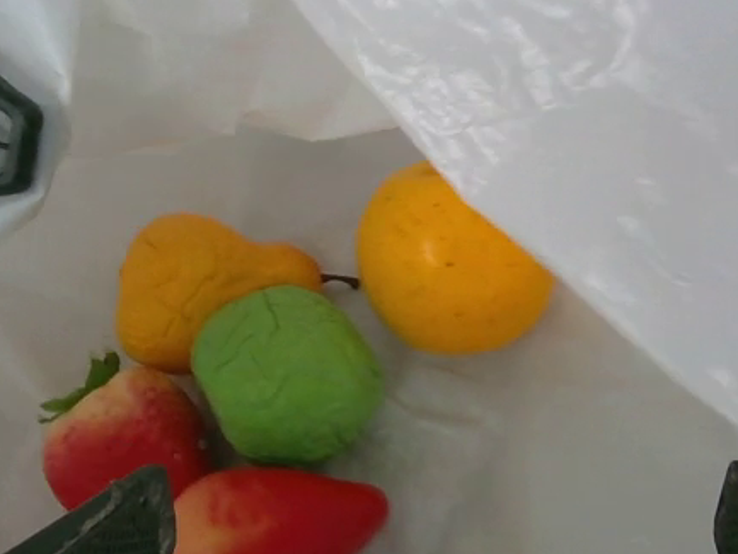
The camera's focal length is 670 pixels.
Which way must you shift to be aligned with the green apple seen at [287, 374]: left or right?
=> left
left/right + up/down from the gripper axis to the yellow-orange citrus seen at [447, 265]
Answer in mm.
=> right: 1; down: 30
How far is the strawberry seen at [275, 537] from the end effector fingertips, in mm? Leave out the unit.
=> 131
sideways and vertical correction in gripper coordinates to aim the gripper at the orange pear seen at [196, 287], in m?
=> left: 0.095; down: 0.051
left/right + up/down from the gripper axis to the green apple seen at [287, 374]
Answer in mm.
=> left: 53; down: 62
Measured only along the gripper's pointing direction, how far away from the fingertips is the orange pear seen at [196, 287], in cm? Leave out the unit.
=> 15.5
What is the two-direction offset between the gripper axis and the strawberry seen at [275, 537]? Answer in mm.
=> left: 51; down: 95
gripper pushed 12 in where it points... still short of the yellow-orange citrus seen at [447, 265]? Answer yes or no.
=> no
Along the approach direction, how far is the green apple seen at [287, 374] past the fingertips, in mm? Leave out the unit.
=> 114
